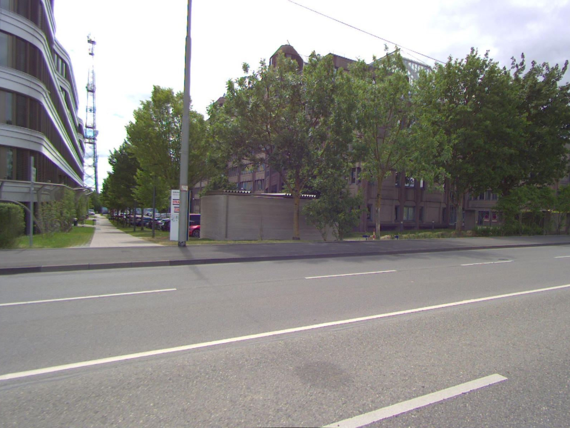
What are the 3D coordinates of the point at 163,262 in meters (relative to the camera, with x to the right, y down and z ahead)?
(-3.43, 1.31, 10.00)

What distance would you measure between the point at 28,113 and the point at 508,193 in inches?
1385

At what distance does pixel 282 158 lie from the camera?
48.0ft

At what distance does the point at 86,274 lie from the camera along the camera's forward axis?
327 inches

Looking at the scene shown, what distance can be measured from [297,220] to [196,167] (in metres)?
6.07

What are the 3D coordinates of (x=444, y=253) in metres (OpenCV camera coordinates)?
(6.31, 1.50, 13.75)

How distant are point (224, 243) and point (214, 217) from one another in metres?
5.20

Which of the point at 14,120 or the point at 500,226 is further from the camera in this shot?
the point at 500,226

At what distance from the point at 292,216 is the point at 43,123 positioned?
77.1ft

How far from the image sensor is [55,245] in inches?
454

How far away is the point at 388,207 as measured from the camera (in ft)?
122

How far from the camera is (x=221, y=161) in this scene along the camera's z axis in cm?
1620

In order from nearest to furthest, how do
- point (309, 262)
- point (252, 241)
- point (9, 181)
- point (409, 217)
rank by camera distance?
1. point (309, 262)
2. point (252, 241)
3. point (9, 181)
4. point (409, 217)

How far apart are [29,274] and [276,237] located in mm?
11169

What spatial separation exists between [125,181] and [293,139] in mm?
22127

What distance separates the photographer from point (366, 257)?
40.0 ft

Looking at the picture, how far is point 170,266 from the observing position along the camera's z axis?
31.4ft

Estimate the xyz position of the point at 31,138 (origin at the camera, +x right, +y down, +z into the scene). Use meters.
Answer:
(-17.75, -5.10, 25.16)

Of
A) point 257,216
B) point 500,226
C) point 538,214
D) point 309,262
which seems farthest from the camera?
point 538,214

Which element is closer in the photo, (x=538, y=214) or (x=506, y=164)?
(x=506, y=164)

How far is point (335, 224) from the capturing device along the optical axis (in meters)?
18.5

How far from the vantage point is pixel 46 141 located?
29.5 metres

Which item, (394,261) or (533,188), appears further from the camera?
(533,188)
